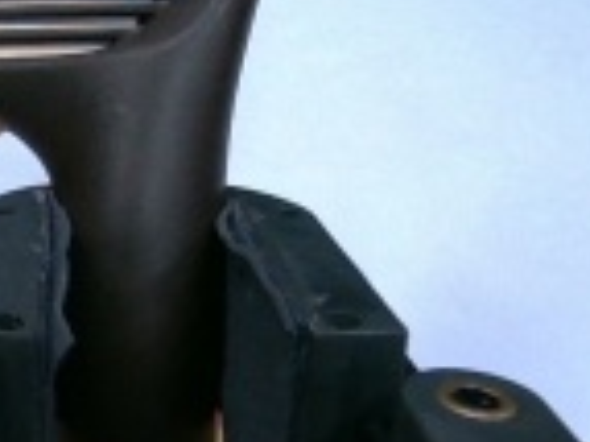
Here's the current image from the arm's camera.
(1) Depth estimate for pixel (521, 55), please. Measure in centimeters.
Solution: 37.2 centimeters
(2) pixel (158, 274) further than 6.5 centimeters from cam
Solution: yep
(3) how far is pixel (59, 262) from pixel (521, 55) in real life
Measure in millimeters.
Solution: 307 millimeters
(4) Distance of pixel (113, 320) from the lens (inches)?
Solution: 3.8 inches
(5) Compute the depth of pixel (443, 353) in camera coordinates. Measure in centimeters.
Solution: 25.2 centimeters
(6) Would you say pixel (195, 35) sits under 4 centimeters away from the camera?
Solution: nope
